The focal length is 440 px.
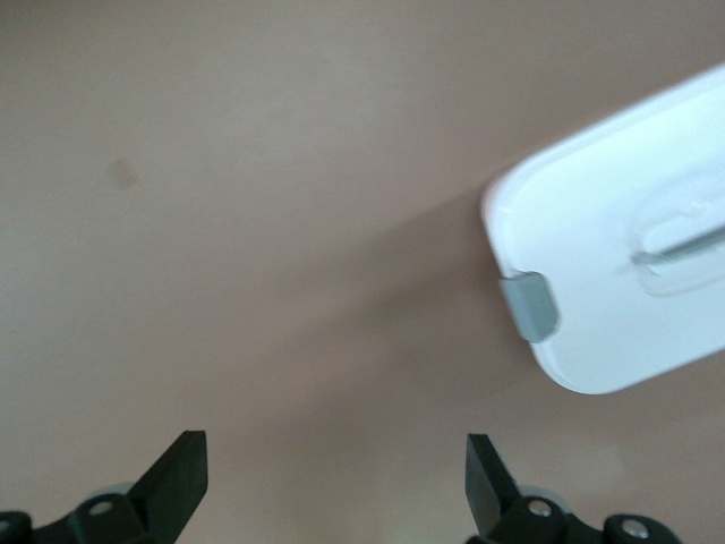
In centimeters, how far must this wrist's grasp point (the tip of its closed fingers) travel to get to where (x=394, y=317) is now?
38.3

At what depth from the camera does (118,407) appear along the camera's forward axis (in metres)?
0.576

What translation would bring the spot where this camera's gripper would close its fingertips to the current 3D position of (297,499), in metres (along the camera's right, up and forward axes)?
(-0.085, -0.248, 0.444)

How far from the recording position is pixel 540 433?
569 millimetres

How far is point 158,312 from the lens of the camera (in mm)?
544

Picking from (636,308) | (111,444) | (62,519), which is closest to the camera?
(62,519)

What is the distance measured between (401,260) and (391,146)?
13.1cm

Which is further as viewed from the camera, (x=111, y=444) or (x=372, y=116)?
(x=111, y=444)

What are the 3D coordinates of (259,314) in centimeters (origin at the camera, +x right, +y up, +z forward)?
(-13.2, -4.7, 54.6)

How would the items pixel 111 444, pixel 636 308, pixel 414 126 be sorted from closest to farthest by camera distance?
pixel 636 308
pixel 414 126
pixel 111 444

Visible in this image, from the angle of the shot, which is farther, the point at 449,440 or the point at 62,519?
the point at 449,440

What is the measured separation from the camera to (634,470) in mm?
576

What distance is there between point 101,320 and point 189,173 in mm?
220

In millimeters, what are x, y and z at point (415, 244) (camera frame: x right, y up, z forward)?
(58, 38, 517)

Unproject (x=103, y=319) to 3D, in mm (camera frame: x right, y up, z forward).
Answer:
(-329, -53, 546)

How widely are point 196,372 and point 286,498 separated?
219mm

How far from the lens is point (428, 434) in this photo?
58.0cm

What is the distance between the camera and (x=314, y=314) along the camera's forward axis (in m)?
0.547

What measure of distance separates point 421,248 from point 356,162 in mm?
125

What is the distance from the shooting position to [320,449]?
0.586 metres

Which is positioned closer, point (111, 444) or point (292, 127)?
point (292, 127)

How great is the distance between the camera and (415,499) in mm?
602

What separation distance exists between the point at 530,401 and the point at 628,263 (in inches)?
10.00

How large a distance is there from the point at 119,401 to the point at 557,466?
0.590 m

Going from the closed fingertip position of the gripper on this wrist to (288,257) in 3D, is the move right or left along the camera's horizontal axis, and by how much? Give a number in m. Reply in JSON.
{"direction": "left", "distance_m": 0.083}

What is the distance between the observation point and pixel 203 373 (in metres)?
0.565

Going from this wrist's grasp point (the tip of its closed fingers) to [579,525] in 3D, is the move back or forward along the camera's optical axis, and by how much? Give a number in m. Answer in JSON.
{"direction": "back", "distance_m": 0.060}
